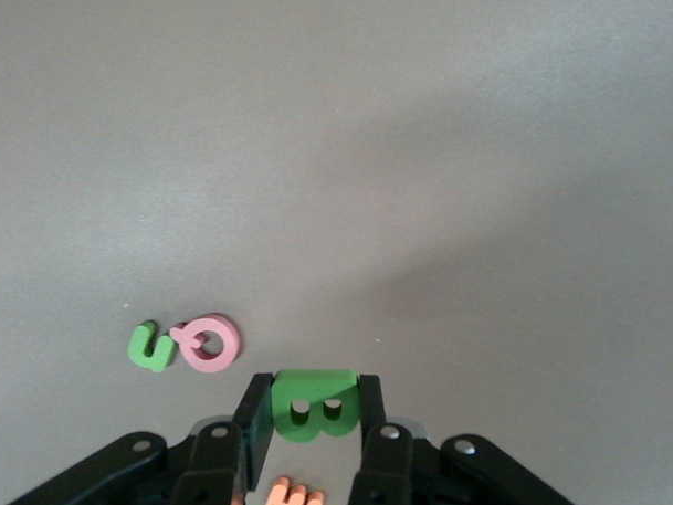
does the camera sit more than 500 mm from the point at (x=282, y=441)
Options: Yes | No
No
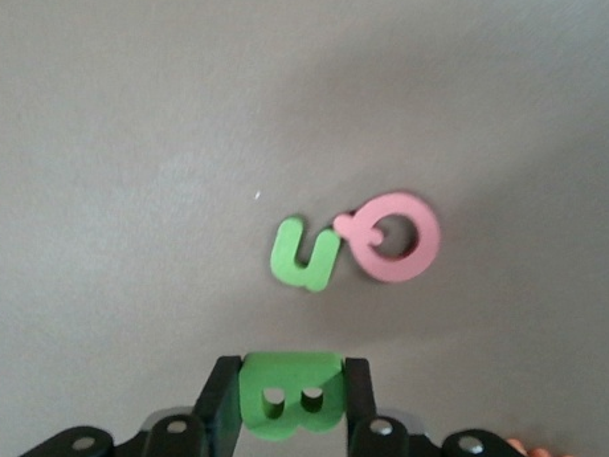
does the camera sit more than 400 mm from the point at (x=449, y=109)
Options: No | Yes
No
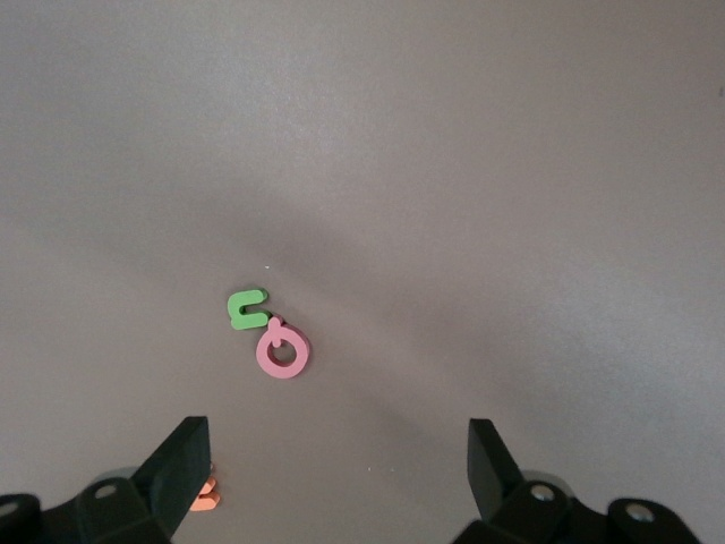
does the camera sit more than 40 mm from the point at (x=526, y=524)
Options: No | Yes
Yes
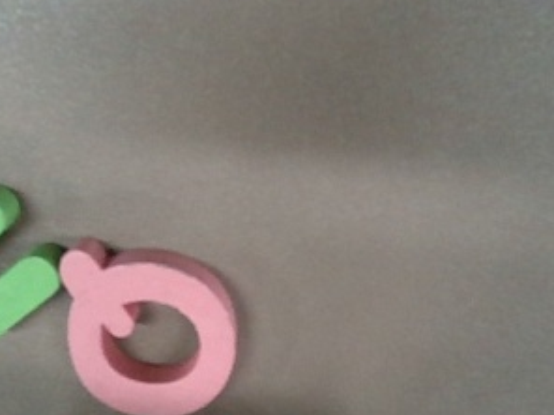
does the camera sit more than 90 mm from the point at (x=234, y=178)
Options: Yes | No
Yes
